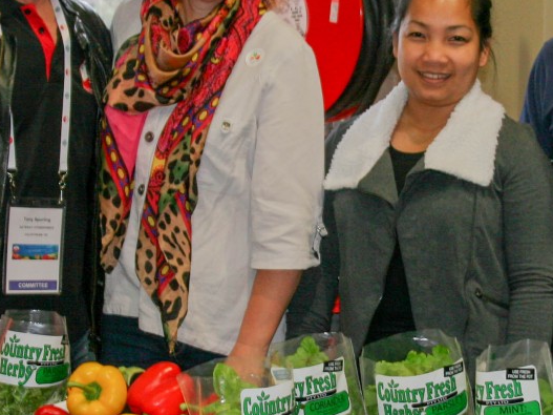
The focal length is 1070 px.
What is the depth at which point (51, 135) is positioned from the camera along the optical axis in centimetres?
253

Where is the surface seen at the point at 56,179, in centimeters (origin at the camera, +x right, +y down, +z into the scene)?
(-51, -7, 253)

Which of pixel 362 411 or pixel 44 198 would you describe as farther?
pixel 44 198

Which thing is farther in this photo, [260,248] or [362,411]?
[260,248]

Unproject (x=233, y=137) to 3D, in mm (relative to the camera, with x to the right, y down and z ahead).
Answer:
(-94, -156, 2394)

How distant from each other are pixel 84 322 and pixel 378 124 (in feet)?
2.79

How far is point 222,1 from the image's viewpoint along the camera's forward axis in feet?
8.19

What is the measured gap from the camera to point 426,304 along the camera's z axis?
2403 mm

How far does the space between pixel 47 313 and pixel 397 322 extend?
2.76 feet

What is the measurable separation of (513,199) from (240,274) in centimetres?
64

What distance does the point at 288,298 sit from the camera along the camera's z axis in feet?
7.91

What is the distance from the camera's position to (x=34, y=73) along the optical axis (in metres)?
2.52

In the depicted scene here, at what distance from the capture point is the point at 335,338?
1.78m

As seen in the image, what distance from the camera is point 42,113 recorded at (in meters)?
2.51

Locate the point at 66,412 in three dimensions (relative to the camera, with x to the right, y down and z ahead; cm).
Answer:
(-38, 37, 197)

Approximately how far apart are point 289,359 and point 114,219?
3.01 feet

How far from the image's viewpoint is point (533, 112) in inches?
107

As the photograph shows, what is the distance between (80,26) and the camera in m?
2.64

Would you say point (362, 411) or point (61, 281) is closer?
point (362, 411)

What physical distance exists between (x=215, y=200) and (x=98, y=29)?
595 millimetres

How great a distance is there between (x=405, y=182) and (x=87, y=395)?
0.89 metres
